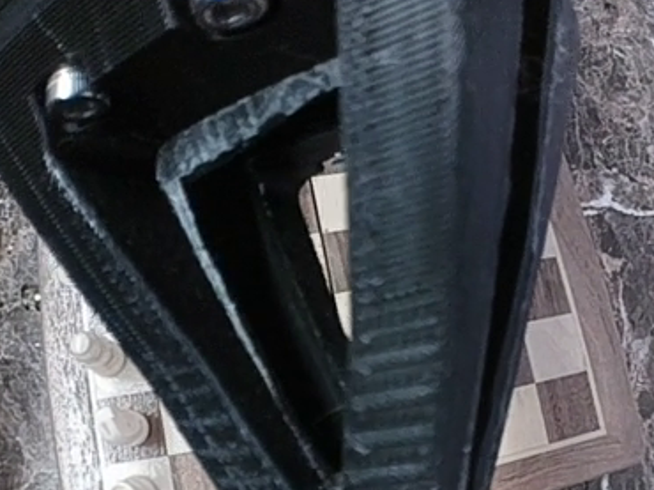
Quick one: depth of the point at 532,413?
Answer: 271 millimetres
Distance of the point at 121,220 from the lens?
Answer: 63 millimetres
Could you estimate how far the point at 211,416 is from the camera?
Answer: 61 millimetres
how far away is the point at 541,296 from the camera in this shot
Answer: 291 millimetres
Which of the two, the point at 396,46 or the point at 578,391, is further from the camera?
Answer: The point at 578,391
So how far away from us is the point at 131,184 in this picture?
Answer: 67 millimetres
